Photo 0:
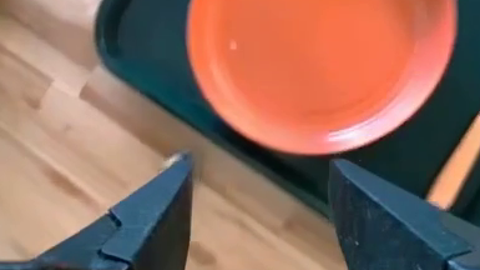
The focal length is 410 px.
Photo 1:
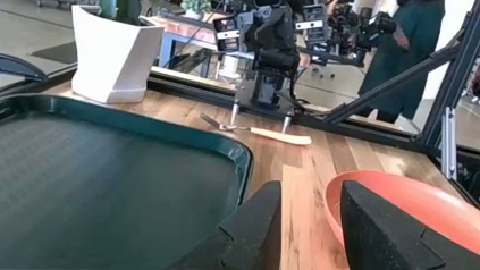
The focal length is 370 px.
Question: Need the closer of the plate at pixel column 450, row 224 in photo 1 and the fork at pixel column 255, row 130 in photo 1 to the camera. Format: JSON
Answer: {"answer": "plate"}

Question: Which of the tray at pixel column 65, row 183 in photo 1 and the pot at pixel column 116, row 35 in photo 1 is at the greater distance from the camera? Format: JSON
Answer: {"answer": "pot"}

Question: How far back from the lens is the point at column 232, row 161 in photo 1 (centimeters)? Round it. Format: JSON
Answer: {"answer_cm": 54}

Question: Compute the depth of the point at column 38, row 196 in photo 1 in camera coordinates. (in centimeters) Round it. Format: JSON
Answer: {"answer_cm": 39}

